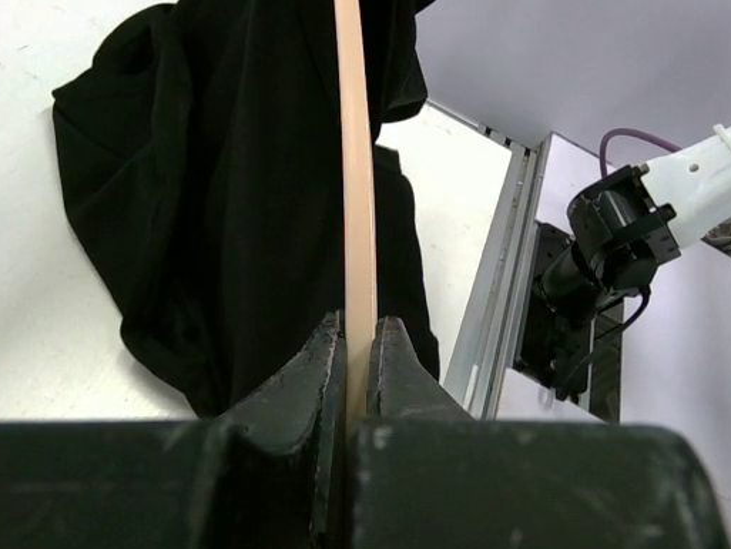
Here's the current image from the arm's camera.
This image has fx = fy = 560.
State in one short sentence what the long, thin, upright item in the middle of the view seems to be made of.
It seems to be made of light-coloured wood.
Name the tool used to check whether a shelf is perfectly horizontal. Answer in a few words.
A spirit level
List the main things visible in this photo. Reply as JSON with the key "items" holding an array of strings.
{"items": ["black cloth", "light-coloured stick", "dark gripper fingers", "white surface", "metal rail", "black and white robot arm", "purple cable"]}
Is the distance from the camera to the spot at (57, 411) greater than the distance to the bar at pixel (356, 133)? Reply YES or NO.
YES
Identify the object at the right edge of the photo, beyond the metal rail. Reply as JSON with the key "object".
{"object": "robot arm"}
